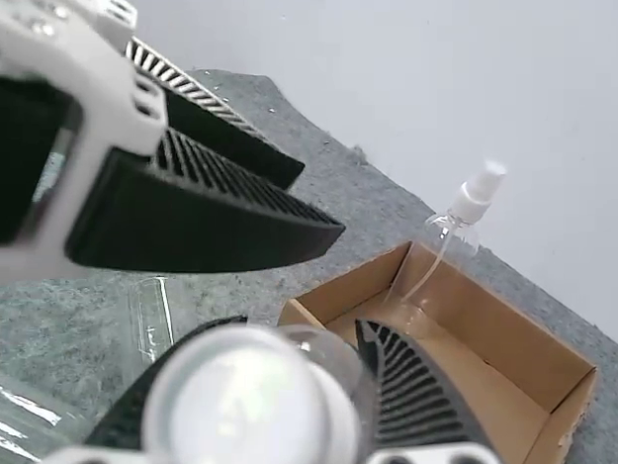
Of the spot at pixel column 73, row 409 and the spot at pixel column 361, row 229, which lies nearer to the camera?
spot at pixel column 73, row 409
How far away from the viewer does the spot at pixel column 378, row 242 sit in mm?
463
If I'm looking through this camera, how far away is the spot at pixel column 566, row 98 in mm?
426
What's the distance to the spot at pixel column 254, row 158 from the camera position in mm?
139
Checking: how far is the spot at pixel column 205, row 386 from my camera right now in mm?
84
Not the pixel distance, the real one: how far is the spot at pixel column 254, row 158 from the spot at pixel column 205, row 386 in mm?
75
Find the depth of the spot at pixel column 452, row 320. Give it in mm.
365
